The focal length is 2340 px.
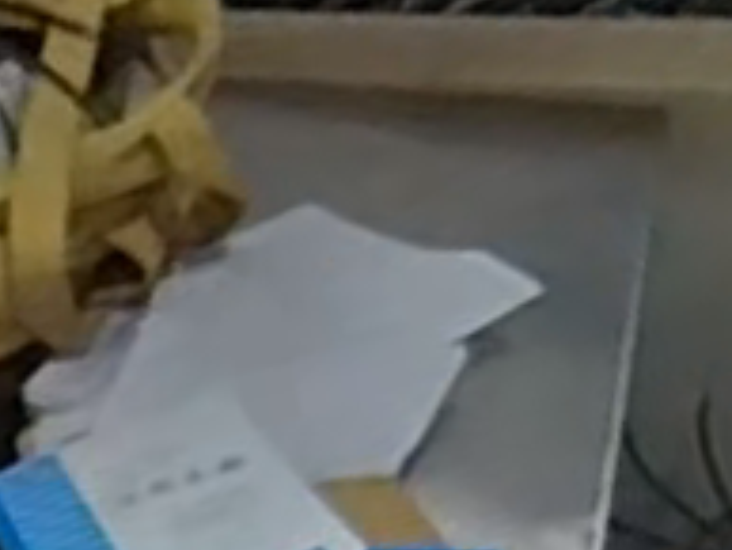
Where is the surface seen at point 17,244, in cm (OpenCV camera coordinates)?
(-15.6, -1.4, 104.3)

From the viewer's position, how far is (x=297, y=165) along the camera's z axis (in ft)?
4.57

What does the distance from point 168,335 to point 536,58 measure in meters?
0.43

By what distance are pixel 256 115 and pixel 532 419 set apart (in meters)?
0.25

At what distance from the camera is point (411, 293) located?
1.10 metres

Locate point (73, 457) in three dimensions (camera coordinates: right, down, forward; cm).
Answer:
(-12.6, 7.9, 100.5)

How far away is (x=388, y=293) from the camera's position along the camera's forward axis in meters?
1.10

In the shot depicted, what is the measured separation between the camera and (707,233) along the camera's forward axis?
53.73 inches

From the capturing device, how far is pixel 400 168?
1392 millimetres

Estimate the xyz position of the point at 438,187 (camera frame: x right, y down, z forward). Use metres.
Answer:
(0.042, -0.051, 1.377)

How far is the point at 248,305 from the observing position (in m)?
1.09

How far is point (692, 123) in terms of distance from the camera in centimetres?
135.4

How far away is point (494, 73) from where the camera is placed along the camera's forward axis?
1.40 metres

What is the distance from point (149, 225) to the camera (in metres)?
1.13
